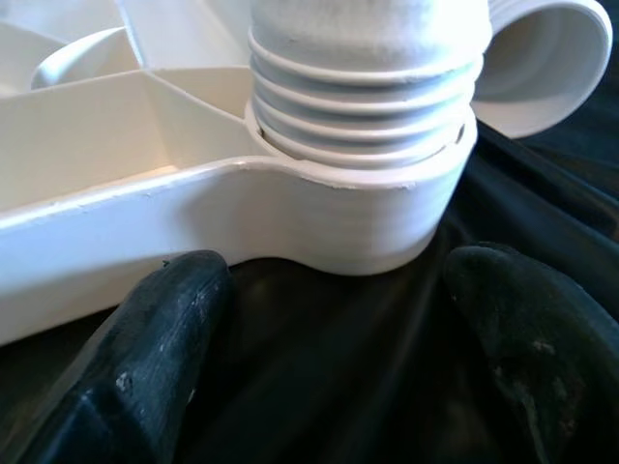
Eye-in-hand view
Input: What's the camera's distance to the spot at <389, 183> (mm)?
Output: The spot at <389, 183> sits about 74 millimetres away.
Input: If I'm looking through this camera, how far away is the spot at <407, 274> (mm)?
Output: The spot at <407, 274> sits about 106 millimetres away.
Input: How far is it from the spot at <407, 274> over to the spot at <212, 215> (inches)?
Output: Best guess: 2.1 inches.
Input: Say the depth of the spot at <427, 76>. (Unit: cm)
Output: 6.5 centimetres or so.
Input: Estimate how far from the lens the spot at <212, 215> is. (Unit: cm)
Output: The camera is 8.8 centimetres from the spot at <212, 215>.
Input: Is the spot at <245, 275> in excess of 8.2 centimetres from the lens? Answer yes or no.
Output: Yes.
